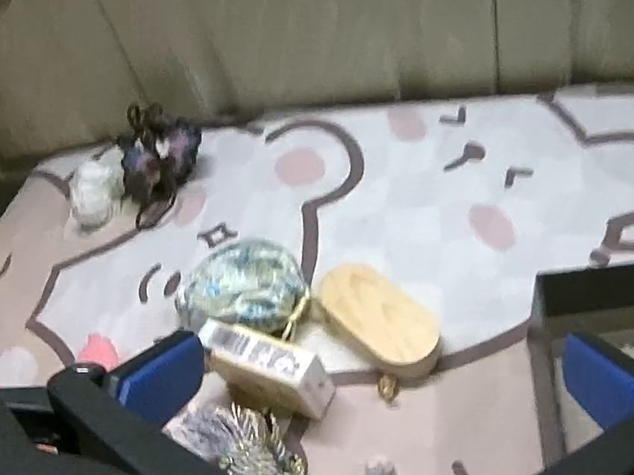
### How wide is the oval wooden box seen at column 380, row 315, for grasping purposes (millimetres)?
46 millimetres.

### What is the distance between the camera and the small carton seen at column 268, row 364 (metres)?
0.295 metres.

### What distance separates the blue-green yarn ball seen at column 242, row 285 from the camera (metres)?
0.364 metres.

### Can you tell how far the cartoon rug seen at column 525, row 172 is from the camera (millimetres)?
439 millimetres.

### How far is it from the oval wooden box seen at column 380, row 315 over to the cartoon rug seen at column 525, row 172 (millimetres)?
177 millimetres.

